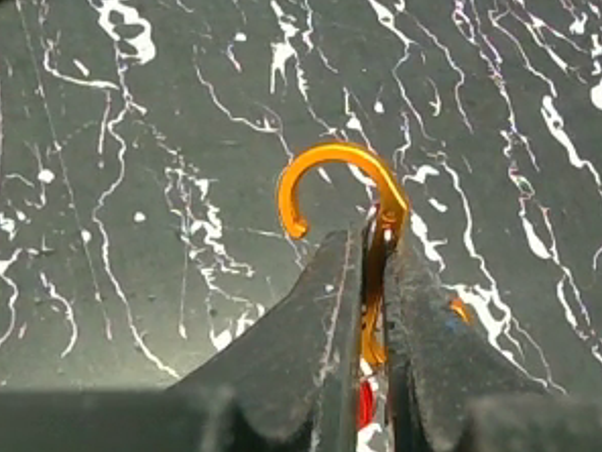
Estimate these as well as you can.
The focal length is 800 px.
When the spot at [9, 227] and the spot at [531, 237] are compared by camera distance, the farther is the spot at [531, 237].
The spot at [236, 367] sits 88mm from the camera.
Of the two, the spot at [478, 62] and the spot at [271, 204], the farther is the spot at [478, 62].
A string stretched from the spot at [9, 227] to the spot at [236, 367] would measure 327mm.
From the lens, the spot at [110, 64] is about 432mm away.
